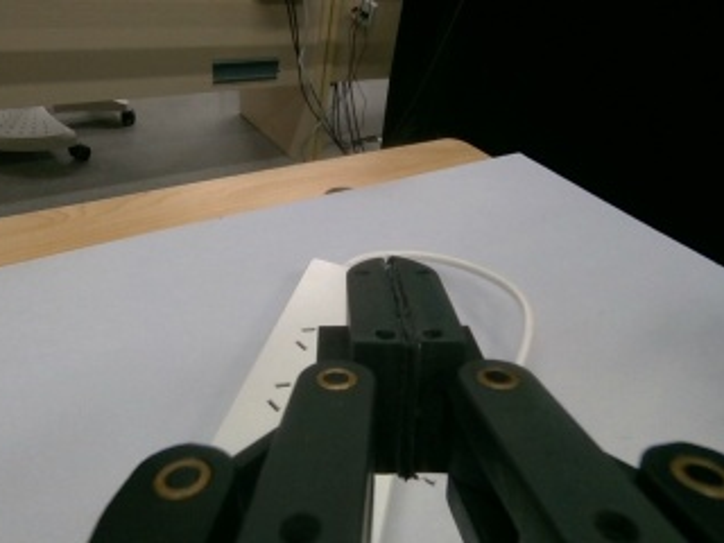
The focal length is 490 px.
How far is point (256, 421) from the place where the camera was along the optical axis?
23.5cm

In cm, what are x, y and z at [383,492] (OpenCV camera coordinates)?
(0.9, 9.9, 22.0)

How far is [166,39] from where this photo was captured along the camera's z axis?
1224 millimetres

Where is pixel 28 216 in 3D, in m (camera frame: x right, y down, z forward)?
(-0.280, -0.046, 0.395)

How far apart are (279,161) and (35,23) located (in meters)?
0.826

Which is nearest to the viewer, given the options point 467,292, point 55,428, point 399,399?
point 399,399

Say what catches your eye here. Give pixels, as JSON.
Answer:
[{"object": "strip", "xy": [311, 329]}]

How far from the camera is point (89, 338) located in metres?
0.287

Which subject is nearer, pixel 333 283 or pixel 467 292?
pixel 333 283

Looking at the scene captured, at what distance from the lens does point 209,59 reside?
4.320 feet

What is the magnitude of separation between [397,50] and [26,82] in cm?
97.7

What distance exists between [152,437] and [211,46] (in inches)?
50.92

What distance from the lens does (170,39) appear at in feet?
4.038

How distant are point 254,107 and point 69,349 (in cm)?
177.1

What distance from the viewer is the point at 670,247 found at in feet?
1.606

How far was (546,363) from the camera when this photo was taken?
0.336 m

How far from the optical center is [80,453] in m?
0.232

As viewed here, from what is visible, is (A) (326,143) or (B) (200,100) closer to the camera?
(A) (326,143)
